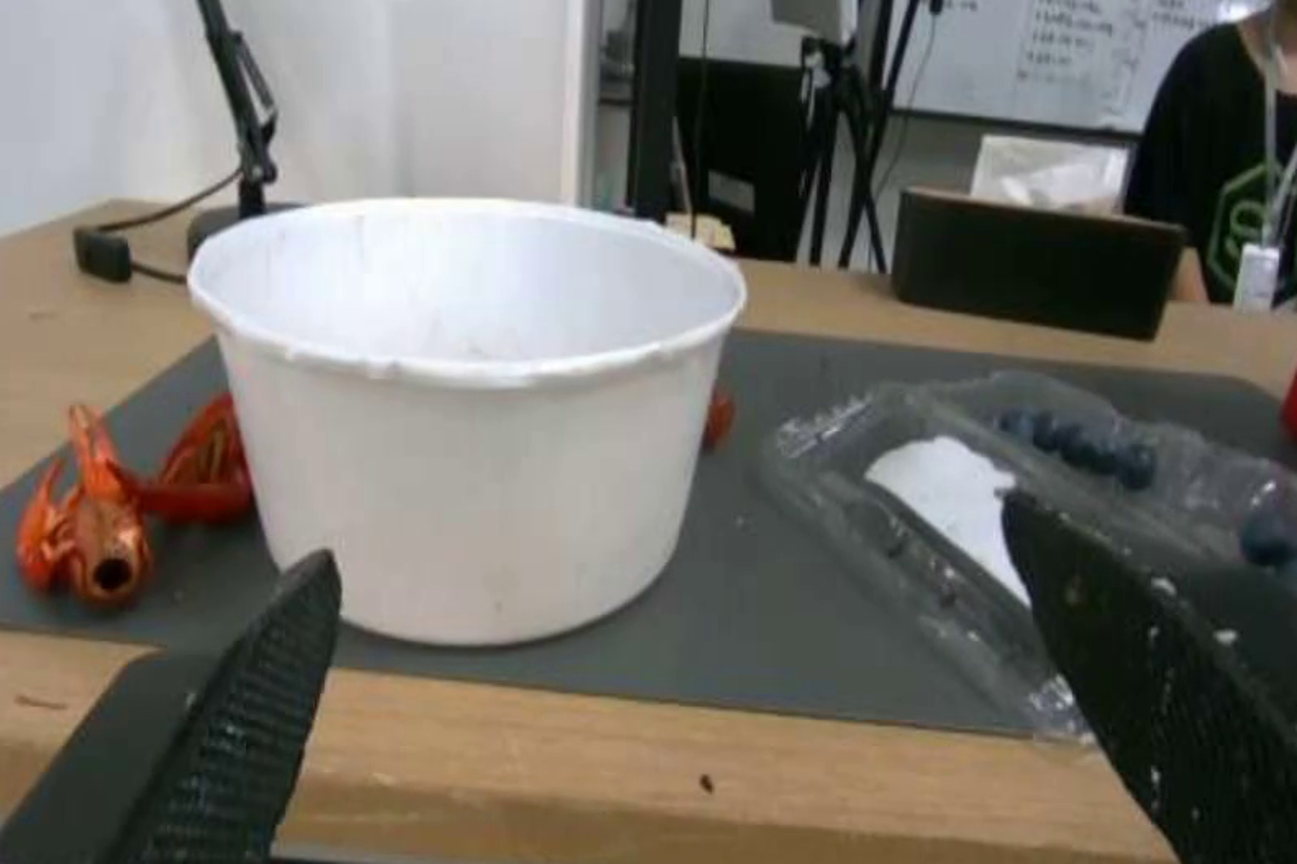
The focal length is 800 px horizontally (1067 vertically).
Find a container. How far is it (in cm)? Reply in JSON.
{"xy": [471, 382], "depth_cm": 23.8}
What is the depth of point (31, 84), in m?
0.82
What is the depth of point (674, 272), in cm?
39.6
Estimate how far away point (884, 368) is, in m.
0.59
